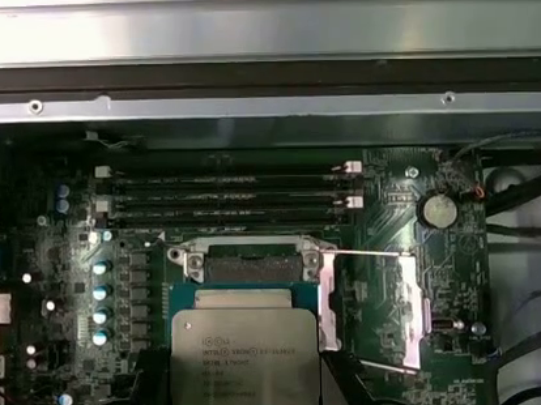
What is the distance between the camera and the surface at <116, 286>? Report lengths in mm.
About 310 millimetres
What distance is the surface at <373, 342> from the camera at? Report lengths in mm.
About 323 millimetres
i need the depth for the surface at <448, 144>
Report lengths in mm.
About 330 millimetres
Estimate depth: the cpu at pixel <243, 374>. Report lengths in mm.
About 147 millimetres
Report the depth value at the surface at <539, 227>. Report lengths in mm.
About 352 millimetres
